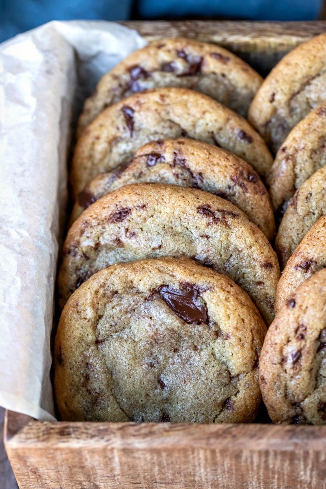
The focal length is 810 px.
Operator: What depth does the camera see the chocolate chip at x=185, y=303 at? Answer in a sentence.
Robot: The camera is separated from the chocolate chip at x=185, y=303 by 0.305m.
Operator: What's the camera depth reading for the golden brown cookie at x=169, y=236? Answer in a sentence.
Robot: The z-distance from the camera to the golden brown cookie at x=169, y=236 is 0.322m.
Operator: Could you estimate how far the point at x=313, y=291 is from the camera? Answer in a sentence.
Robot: From the lens, the point at x=313, y=291 is about 0.280m away.
